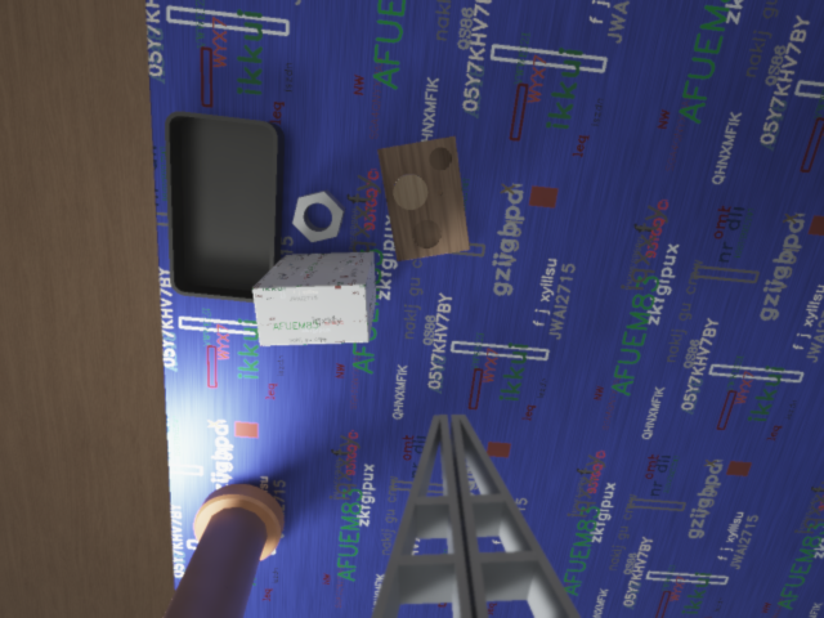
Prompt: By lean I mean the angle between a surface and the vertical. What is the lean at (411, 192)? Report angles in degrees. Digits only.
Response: 90

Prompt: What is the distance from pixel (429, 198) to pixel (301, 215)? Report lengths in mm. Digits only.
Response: 109

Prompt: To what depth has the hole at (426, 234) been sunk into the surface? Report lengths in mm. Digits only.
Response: 5

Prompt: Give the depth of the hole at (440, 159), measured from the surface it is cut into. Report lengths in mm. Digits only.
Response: 6

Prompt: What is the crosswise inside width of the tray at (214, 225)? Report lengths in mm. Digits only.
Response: 81

